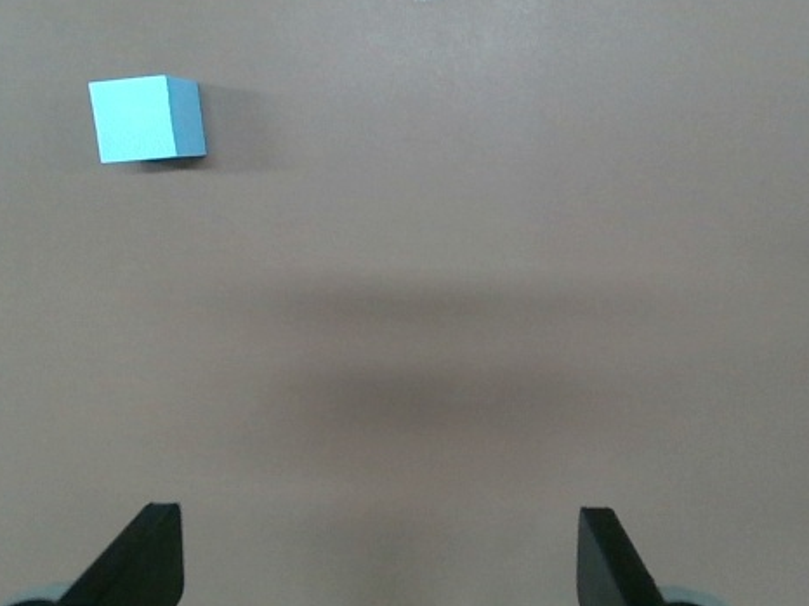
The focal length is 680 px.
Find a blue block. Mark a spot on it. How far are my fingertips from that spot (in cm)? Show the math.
Where the fingertips would meet: at (383, 520), depth ≈ 16.4 cm
Blue block: at (148, 118), depth ≈ 49.9 cm
Ahead = object depth - fingertip depth = 49.9 - 16.4 = 33.5 cm
Right of the fingertips ≈ -19.6 cm
Down from the fingertips ≈ -17.2 cm
Total distance = √(ahead² + right² + down²) = √(33.5² + (-19.6)² + (-17.2)²) = 42.5 cm
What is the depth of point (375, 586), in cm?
63.9
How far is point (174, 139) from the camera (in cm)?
50.3
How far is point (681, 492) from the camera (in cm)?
60.3
